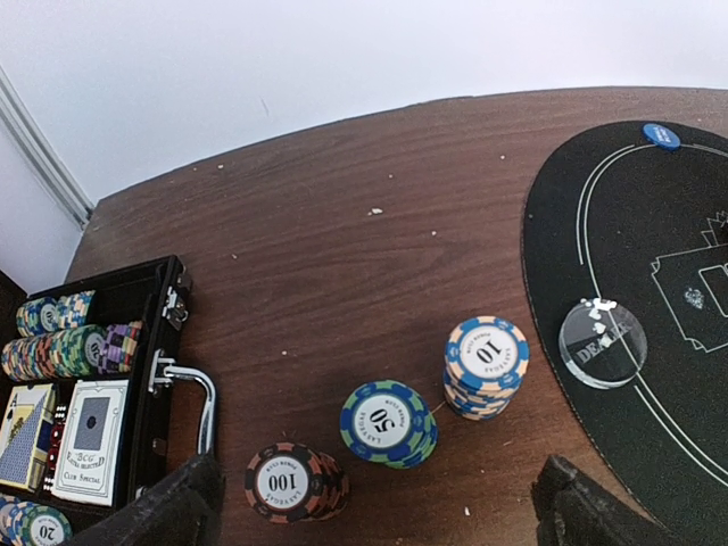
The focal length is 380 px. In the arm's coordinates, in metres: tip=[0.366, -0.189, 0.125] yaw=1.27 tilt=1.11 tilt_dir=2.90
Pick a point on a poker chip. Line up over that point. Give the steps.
Poker chip: pixel (388, 425)
Where the gripper would land: (404, 514)
Gap right in the picture: about -0.004 m
Gap up in the picture: about 0.039 m
Picture right, in the arm's axes = (cos(yaw), sin(yaw)) = (cos(1.27), sin(1.27)) = (0.296, 0.955)
Picture up, in the arm's axes = (-sin(yaw), cos(yaw)) = (-0.955, 0.296)
Move = gap right * picture right + gap up * picture up = -0.004 * (0.296, 0.955) + 0.039 * (-0.955, 0.296) = (-0.038, 0.008) m
Target = tip + move = (0.366, -0.189) + (-0.038, 0.008) = (0.328, -0.181) m
Distance to move = sqrt((-0.038)^2 + 0.008^2) = 0.039 m
Lined up before moving (within 0.02 m)? 0.039 >= 0.02, so no
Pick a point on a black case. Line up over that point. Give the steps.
Black case: pixel (160, 302)
Where the gripper would land: (404, 514)
Gap right in the picture: about -0.169 m
Gap up in the picture: about 0.130 m
Picture right, in the arm's axes = (cos(yaw), sin(yaw)) = (cos(1.27), sin(1.27)) = (0.296, 0.955)
Picture up, in the arm's axes = (-sin(yaw), cos(yaw)) = (-0.955, 0.296)
Move = gap right * picture right + gap up * picture up = -0.169 * (0.296, 0.955) + 0.130 * (-0.955, 0.296) = (-0.174, -0.123) m
Target = tip + move = (0.366, -0.189) + (-0.174, -0.123) = (0.192, -0.312) m
Distance to move = sqrt((-0.174)^2 + (-0.123)^2) = 0.213 m
Lined up before moving (within 0.02 m)? 0.213 >= 0.02, so no
